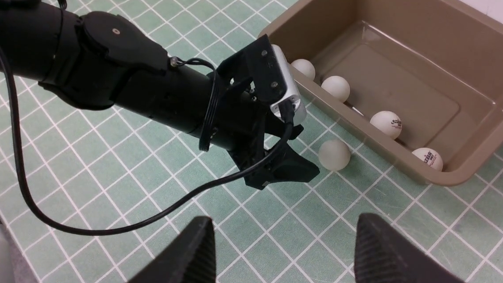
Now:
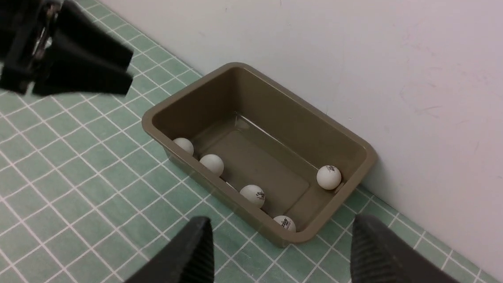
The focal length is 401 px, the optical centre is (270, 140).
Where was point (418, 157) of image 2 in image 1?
out of view
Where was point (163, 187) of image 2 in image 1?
hidden
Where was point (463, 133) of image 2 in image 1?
out of view
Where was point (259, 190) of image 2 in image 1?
[394, 117]
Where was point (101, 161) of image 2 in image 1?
hidden
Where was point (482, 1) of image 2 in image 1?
out of view
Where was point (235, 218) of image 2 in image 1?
[366, 149]
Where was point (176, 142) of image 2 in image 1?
[295, 65]
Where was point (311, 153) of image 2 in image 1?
[461, 68]
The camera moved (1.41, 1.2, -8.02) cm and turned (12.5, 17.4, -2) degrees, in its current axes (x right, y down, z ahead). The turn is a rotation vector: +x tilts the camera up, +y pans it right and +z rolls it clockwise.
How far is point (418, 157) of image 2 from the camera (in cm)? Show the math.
In image 1: out of view, so can't triangulate
Estimated depth ~ 58.6 cm
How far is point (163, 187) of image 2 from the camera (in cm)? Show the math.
In image 1: hidden, so can't triangulate
Estimated depth ~ 62.9 cm
